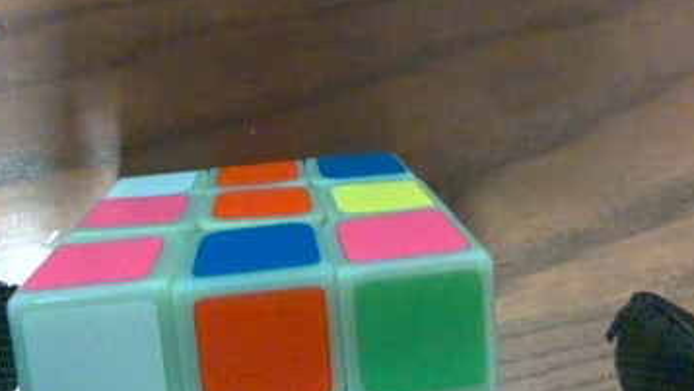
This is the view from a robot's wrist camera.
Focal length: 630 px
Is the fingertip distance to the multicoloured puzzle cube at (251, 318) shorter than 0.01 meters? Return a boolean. False
